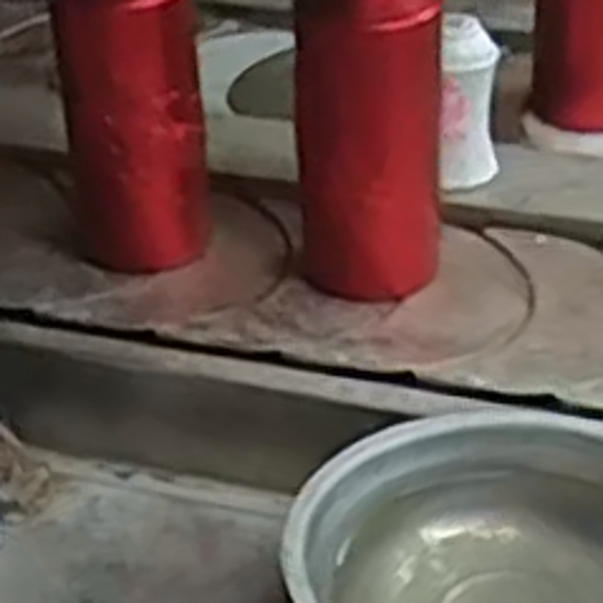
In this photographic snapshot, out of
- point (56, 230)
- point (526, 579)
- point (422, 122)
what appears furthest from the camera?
point (56, 230)

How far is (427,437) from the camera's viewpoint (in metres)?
0.703

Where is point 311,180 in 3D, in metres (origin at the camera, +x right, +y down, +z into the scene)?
(0.006, -0.071, 0.863)

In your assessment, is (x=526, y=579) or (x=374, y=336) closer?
(x=526, y=579)

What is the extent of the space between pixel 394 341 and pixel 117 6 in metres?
0.246

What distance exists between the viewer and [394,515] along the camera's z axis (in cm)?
66.5

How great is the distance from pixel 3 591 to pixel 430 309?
0.298 m

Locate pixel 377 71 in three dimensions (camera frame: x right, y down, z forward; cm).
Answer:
(4.2, -12.6, 80.6)

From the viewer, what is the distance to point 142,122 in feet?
2.781

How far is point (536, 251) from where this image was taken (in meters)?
0.895

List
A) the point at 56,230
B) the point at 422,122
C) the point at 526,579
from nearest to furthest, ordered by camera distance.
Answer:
the point at 526,579
the point at 422,122
the point at 56,230

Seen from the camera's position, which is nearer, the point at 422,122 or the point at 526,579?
the point at 526,579

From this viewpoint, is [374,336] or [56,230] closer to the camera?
[374,336]

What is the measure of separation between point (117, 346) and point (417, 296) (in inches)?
7.07

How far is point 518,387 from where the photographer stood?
0.775 meters

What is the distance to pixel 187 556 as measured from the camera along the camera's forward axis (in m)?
0.712

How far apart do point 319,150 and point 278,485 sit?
196 millimetres

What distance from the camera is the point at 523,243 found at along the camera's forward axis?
0.907 meters

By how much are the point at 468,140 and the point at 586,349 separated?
0.189 meters

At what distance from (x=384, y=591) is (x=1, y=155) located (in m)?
0.486

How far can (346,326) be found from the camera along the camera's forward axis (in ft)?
2.767

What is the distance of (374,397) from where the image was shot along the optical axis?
758 millimetres

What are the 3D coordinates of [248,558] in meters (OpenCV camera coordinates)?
(-0.025, 0.124, 0.703)
